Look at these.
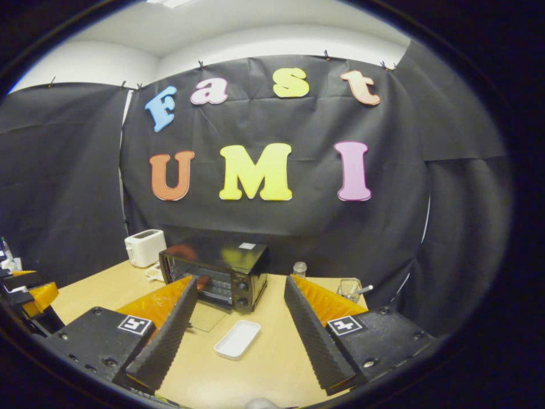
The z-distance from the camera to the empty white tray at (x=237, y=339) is 0.354m.
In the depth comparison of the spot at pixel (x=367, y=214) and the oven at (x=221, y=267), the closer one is the oven at (x=221, y=267).
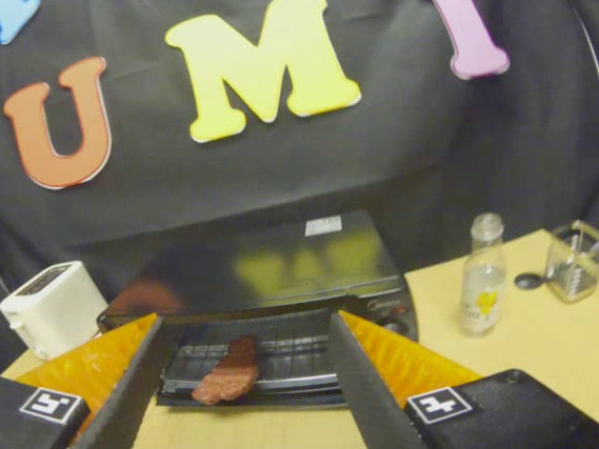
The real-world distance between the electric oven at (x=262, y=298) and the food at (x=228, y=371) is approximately 0.182m.
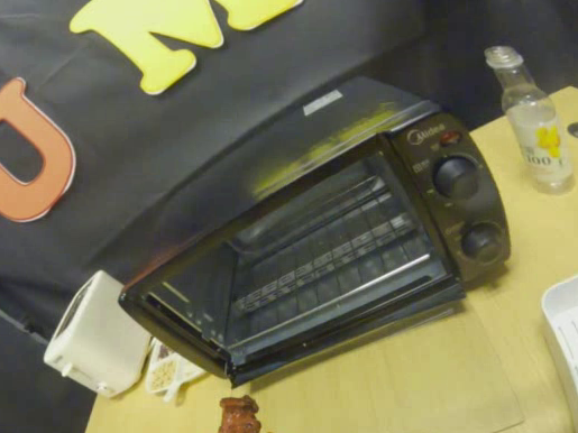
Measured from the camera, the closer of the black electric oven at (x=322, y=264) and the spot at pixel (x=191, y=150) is the black electric oven at (x=322, y=264).
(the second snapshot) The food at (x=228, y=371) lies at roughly 0.417m from the camera.
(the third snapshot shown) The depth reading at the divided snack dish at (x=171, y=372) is 0.470m.
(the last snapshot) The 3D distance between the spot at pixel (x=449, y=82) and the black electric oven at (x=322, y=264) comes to 0.469m.
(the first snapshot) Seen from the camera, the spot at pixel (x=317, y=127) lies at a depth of 0.768m.
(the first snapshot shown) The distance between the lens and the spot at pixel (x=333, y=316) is 0.081m.
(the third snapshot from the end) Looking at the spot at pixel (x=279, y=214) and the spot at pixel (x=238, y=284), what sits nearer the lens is the spot at pixel (x=238, y=284).
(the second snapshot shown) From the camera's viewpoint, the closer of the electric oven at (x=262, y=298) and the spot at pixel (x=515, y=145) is the electric oven at (x=262, y=298).
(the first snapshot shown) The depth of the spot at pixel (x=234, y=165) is 0.837m.
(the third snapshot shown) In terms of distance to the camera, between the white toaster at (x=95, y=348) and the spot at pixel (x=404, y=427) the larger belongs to the white toaster at (x=95, y=348).
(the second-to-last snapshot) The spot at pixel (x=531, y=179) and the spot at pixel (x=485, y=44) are 0.365m apart.
